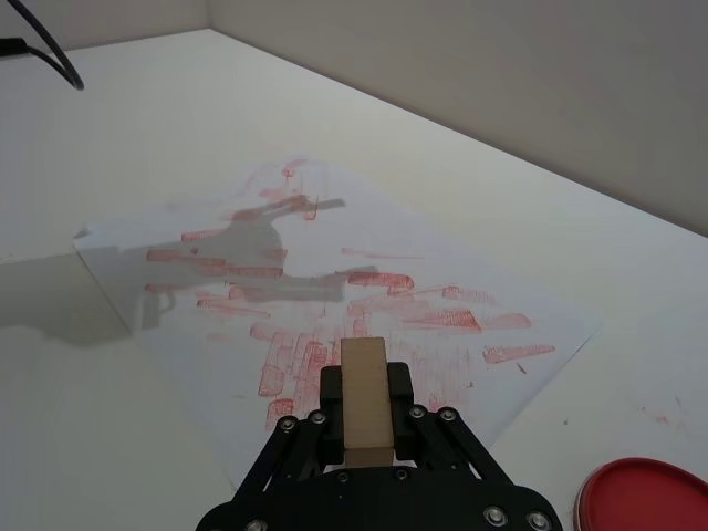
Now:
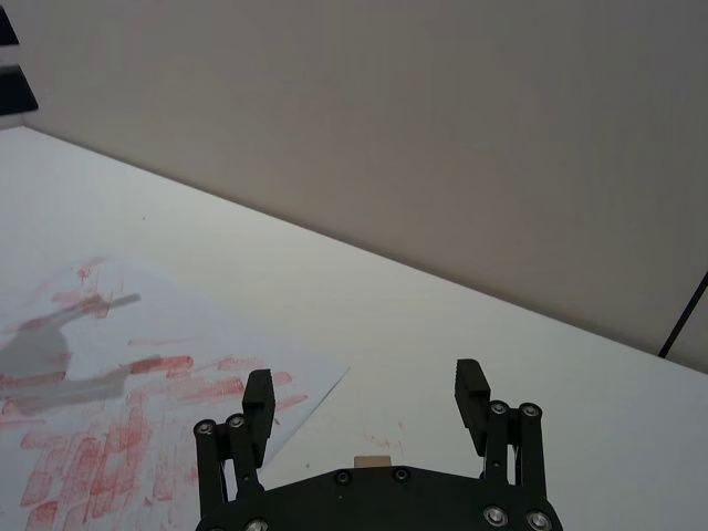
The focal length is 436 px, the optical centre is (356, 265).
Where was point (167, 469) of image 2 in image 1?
hidden
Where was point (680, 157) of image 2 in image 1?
out of view
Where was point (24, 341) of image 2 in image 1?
[239, 230]
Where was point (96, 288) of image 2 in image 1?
[302, 188]
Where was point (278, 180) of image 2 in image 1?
[492, 97]
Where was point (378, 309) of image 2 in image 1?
[625, 260]
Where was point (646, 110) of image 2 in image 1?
out of view
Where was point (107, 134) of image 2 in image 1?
[297, 37]
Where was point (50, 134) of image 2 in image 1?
[237, 37]
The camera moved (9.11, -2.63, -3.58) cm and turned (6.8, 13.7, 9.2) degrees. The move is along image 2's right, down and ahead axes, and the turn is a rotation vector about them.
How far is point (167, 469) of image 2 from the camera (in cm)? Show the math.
Same point in image 1: hidden, so can't triangulate
Depth by eye ~ 24.2 cm
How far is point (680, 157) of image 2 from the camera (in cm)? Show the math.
Same point in image 1: out of view, so can't triangulate
Depth by eye ~ 30.2 cm
